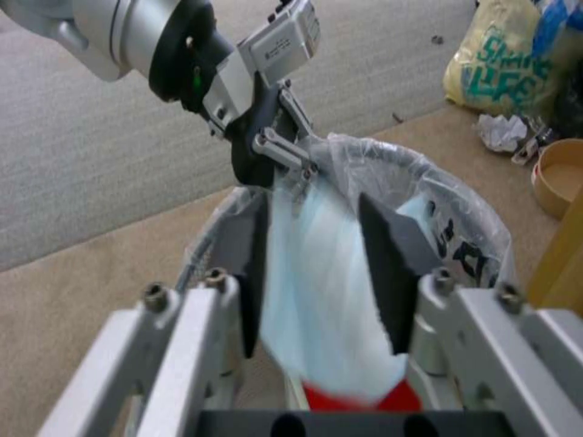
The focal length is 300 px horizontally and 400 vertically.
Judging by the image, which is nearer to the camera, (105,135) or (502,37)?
(502,37)

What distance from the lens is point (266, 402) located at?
51.5 cm

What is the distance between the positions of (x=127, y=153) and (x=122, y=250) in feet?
1.176

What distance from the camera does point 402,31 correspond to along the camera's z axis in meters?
1.343

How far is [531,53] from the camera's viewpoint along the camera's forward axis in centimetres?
74.8

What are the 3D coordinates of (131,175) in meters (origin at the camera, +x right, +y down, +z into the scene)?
(-0.499, -0.100, 0.918)

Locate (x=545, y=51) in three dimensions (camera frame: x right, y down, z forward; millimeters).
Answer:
(629, -311, 726)

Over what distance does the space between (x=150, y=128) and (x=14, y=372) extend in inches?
26.53

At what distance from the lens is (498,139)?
0.778 meters

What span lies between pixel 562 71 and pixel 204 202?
961mm

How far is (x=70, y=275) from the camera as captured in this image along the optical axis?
0.712 metres

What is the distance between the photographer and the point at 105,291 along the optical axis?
2.212 feet

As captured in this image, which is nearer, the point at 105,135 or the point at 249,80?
the point at 249,80

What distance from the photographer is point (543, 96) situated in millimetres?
779

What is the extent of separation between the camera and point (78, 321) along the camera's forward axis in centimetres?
63.8

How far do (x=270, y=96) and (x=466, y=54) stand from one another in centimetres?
90.4

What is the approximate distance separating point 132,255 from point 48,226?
0.313 m

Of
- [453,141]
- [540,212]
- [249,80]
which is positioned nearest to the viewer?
[249,80]

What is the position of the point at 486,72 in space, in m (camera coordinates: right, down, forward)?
(0.550, -0.309, 0.828)

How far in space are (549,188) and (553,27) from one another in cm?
29.5

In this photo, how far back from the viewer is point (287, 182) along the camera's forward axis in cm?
22.9

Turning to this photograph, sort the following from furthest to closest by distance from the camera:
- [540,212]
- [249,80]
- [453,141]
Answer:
[453,141] → [540,212] → [249,80]

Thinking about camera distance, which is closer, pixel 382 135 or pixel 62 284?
pixel 62 284
